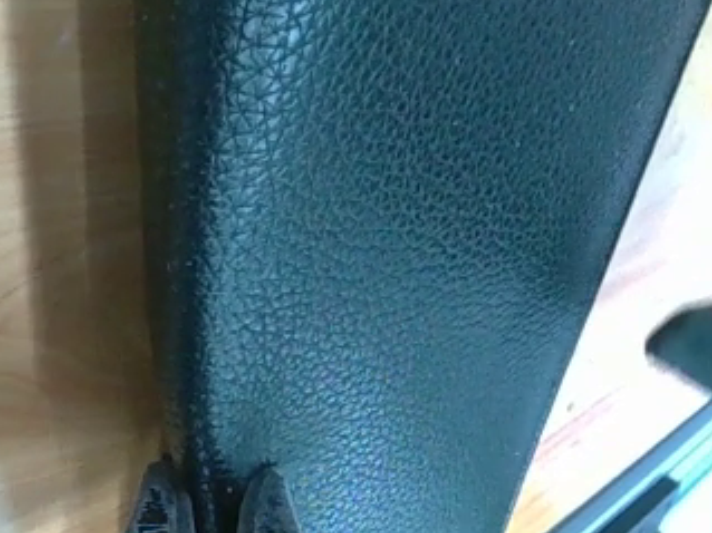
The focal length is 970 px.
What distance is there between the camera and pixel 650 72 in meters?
0.209

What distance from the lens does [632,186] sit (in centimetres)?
22.7

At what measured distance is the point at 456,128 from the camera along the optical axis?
15.4 cm

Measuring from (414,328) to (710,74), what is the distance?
0.158 metres

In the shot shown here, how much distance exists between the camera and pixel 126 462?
0.149m

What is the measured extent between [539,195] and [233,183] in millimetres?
85

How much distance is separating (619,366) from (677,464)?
0.709 ft

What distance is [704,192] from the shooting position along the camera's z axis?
337mm

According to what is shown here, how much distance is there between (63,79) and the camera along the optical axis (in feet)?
0.355

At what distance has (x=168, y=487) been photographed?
12.6 centimetres

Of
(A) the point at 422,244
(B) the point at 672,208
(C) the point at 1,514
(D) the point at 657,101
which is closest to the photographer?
(C) the point at 1,514

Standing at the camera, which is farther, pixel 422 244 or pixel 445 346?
pixel 445 346

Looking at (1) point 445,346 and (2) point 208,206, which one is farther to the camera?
(1) point 445,346

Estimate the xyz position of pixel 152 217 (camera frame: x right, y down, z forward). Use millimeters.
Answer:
(-26, -6, 121)

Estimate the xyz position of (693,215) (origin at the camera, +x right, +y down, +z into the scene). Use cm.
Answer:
(11.0, -1.6, 34.1)

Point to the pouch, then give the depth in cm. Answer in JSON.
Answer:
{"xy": [402, 170], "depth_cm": 14.7}

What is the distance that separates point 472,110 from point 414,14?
0.026 m

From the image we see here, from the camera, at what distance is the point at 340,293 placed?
0.146 m
